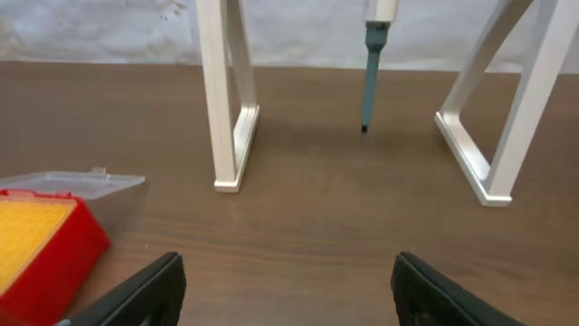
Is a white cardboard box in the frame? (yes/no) no
